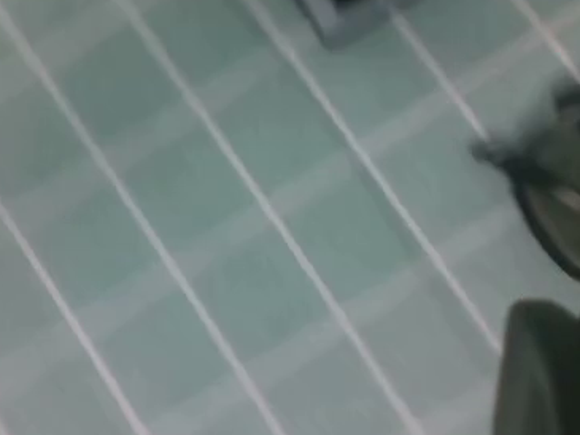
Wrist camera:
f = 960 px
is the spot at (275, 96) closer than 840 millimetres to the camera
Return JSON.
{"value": true}
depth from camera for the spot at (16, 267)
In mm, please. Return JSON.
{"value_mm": 336}
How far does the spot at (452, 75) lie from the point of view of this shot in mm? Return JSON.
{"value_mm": 360}
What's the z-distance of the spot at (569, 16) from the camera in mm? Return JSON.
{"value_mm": 367}
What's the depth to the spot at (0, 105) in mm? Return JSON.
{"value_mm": 344}
